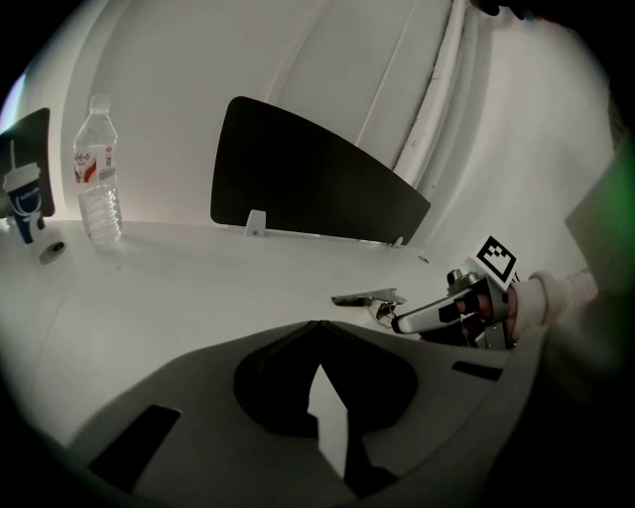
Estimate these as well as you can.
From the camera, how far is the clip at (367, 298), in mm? 252 millimetres
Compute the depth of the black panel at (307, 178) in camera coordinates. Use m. 0.298 metres
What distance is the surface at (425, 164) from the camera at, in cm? 46.9 centimetres
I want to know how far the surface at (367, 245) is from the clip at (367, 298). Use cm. 31.3 centimetres
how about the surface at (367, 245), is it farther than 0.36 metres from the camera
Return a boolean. True
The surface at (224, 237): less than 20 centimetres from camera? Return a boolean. False
